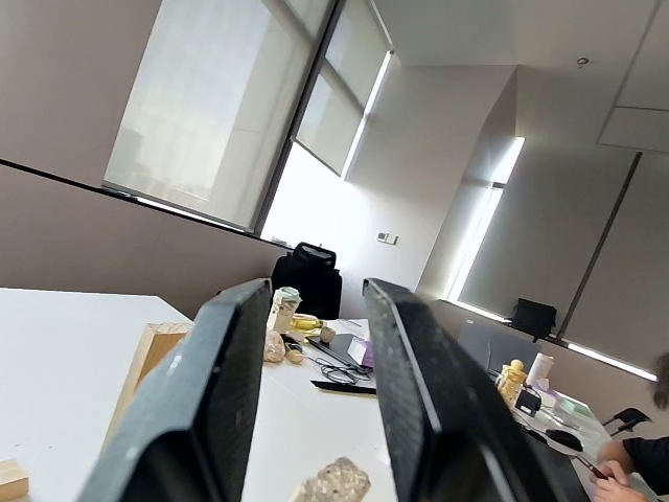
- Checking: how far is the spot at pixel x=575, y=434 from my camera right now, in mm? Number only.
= 1009
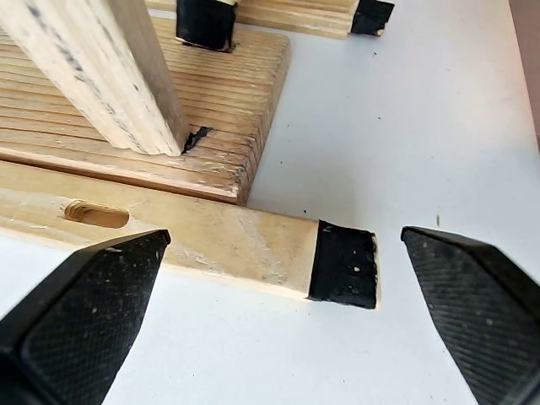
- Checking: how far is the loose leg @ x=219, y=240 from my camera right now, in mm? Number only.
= 121
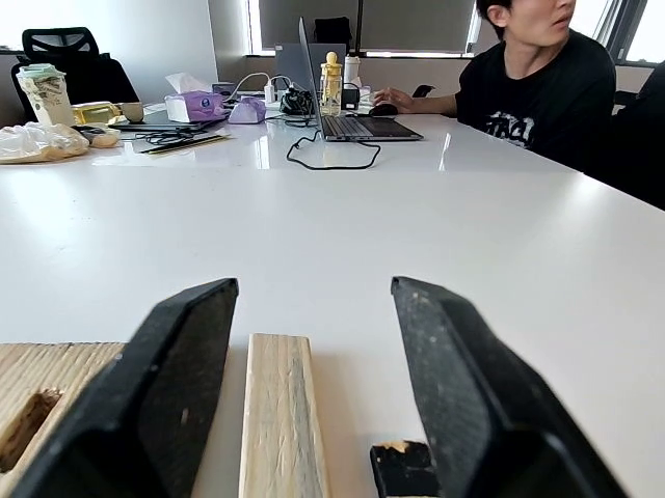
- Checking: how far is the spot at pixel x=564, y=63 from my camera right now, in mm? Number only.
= 762
